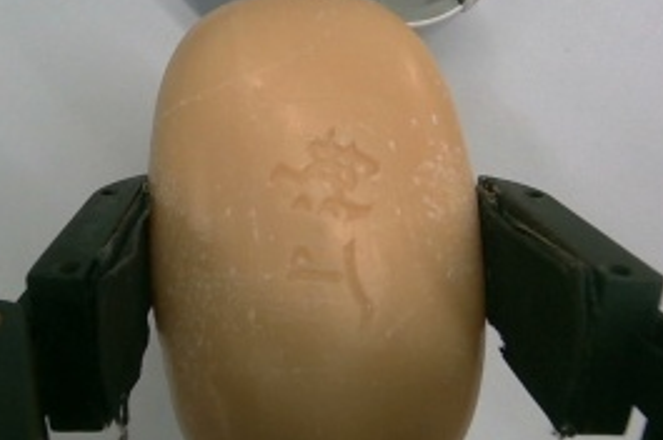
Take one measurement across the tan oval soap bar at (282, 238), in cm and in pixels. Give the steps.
Physical size ≈ 5.2 cm
Opposite edges: (151, 238), (476, 238)
Size in pixels = 476 - 151 = 325 px
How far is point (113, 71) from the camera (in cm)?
21.1
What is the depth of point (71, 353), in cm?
7.0
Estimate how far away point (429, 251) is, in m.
0.08
